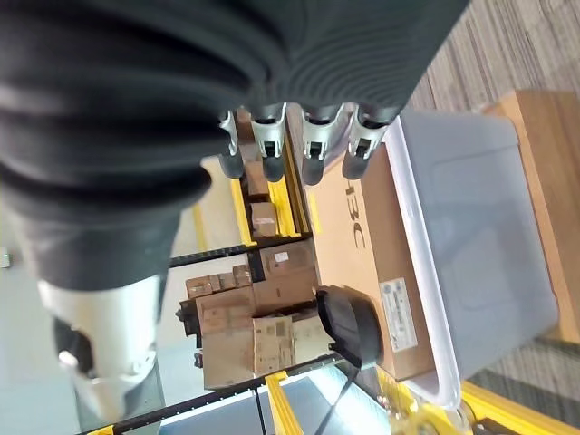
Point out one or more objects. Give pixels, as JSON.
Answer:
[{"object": "box", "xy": [480, 263]}]

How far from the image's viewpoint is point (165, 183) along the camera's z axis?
2.38 inches

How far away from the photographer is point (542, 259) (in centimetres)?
53.9

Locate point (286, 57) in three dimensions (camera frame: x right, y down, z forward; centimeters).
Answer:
(0.2, -3.9, 6.4)

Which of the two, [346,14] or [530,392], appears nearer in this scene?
[346,14]

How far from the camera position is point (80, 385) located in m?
0.07

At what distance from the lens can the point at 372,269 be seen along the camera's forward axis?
1.649 feet

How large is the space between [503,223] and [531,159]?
0.485 feet

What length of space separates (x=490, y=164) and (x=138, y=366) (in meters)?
0.64

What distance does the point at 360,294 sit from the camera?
562mm

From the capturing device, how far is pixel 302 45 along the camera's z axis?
6.2 cm

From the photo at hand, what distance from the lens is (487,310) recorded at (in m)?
0.48

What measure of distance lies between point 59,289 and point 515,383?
3.755 feet

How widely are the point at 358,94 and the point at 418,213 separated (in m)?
0.43

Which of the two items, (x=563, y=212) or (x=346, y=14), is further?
(x=563, y=212)

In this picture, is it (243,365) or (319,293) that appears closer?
(319,293)

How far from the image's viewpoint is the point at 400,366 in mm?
483

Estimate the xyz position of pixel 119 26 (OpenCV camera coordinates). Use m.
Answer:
(-0.024, -0.032, 0.044)
